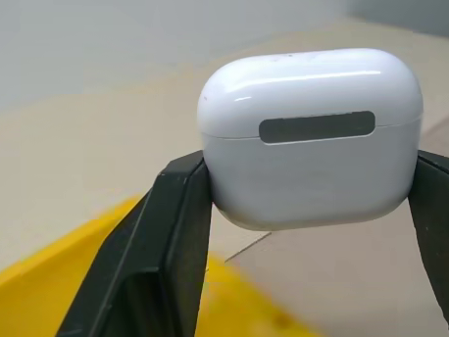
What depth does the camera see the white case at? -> 3.1 in
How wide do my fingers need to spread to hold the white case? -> 1.8 in
